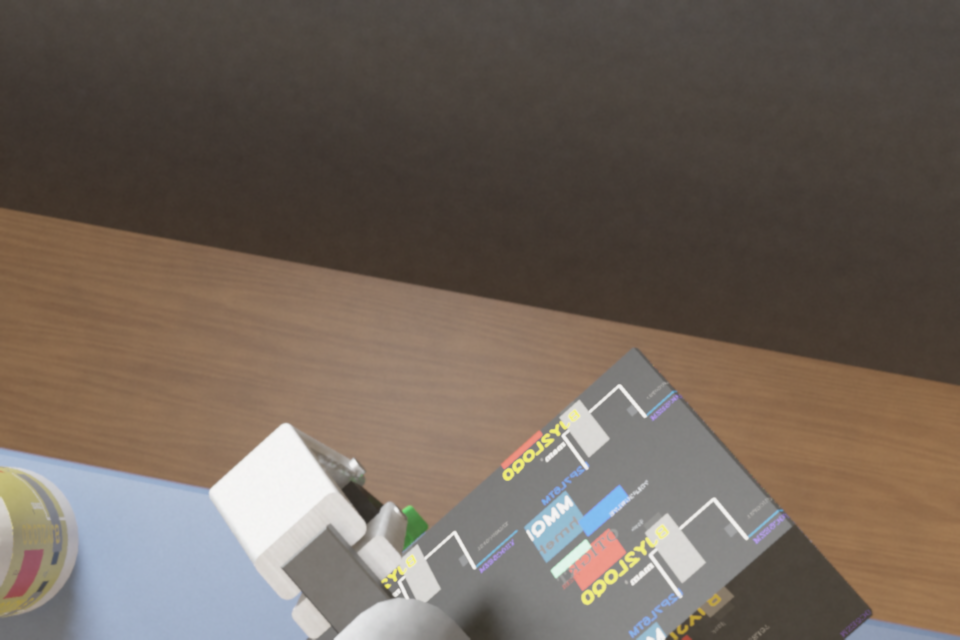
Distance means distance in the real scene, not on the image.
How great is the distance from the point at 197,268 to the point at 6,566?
37.44 inches

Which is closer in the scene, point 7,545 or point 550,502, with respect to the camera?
point 550,502

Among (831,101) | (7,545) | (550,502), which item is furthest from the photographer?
(831,101)

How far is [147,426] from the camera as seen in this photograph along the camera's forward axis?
1525 mm

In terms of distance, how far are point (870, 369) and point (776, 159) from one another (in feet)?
2.47

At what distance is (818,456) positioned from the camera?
149.2 cm

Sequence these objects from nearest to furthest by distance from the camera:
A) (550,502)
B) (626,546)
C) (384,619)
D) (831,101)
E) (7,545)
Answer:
(384,619), (626,546), (550,502), (7,545), (831,101)

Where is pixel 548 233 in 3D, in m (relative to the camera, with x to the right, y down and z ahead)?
(0.045, -0.056, 1.110)

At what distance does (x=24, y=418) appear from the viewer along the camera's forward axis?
5.025 ft

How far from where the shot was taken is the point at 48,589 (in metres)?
0.67

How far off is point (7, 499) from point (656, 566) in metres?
0.29

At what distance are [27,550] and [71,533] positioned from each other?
2.21 inches

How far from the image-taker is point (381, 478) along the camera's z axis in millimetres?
1509

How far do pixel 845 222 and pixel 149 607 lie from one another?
42.0 centimetres

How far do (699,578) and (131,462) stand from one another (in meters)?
1.18

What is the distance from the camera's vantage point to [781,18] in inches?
22.76

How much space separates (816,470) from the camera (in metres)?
1.49

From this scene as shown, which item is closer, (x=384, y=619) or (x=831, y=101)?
(x=384, y=619)

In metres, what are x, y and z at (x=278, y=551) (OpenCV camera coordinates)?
(-0.044, 0.051, 0.374)

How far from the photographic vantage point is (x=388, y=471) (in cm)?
151.0

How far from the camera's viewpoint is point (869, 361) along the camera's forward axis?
144.5 cm

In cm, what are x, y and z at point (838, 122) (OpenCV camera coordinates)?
(14.7, -8.1, 69.7)

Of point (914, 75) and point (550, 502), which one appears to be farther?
point (914, 75)
